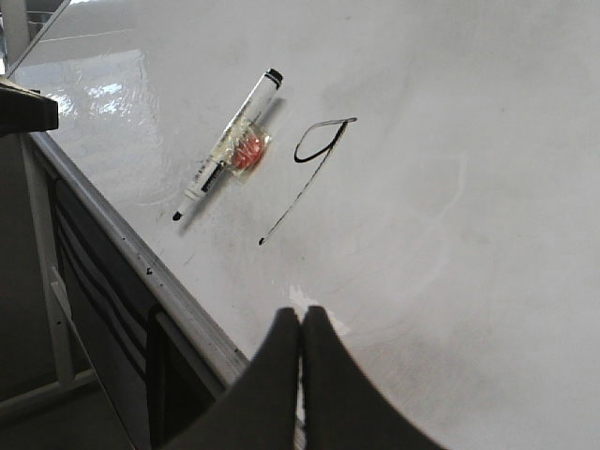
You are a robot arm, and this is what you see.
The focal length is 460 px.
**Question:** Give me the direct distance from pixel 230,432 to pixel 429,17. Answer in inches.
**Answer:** About 12.9 in, straight-line.

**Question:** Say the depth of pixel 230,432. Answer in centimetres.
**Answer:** About 6.4 cm.

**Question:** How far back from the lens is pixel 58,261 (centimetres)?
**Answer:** That's 98.1 cm.

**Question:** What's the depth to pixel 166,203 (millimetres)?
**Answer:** 401 mm.

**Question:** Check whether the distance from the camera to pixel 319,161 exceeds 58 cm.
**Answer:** No

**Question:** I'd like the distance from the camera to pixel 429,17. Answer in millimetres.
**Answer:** About 325 mm from the camera.

